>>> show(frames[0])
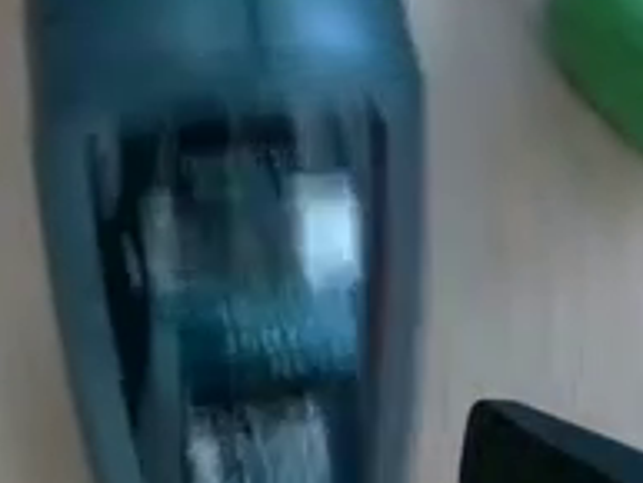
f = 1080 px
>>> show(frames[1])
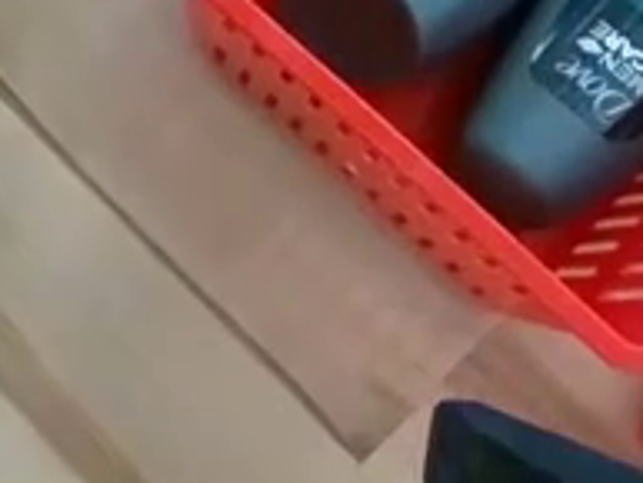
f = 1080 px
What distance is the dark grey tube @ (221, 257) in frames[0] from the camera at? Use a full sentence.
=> The range from the camera to the dark grey tube @ (221, 257) in frames[0] is 12 cm.
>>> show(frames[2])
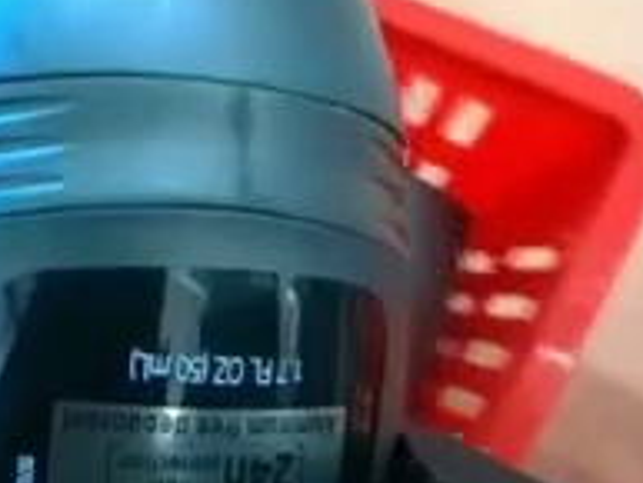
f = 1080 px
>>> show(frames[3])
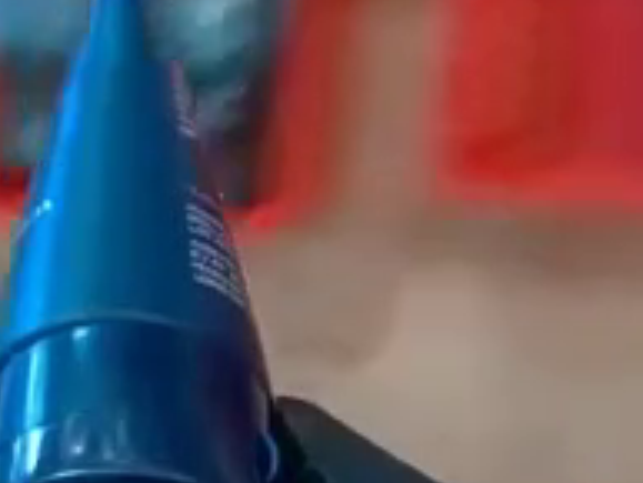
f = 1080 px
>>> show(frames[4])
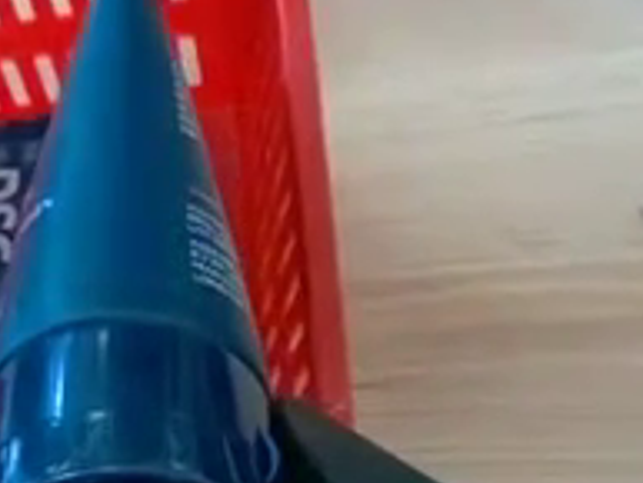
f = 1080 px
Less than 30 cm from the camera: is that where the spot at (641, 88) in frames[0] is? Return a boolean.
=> true
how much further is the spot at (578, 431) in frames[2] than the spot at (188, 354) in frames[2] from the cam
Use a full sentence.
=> The additional distance from the camera to the spot at (578, 431) in frames[2], beyond the spot at (188, 354) in frames[2], is 12 cm.
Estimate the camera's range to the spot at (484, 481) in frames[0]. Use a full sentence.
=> The depth of the spot at (484, 481) in frames[0] is 11 cm.
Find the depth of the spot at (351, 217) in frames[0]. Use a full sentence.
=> The photo places the spot at (351, 217) in frames[0] at a depth of 12 cm.
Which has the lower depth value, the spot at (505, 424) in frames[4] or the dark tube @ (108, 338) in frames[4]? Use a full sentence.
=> Comparing the spot at (505, 424) in frames[4] with the dark tube @ (108, 338) in frames[4], the nearer to the camera is the dark tube @ (108, 338) in frames[4].
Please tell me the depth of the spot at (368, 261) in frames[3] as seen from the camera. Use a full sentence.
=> Along the camera's viewing axis, the spot at (368, 261) in frames[3] is 28 cm out.
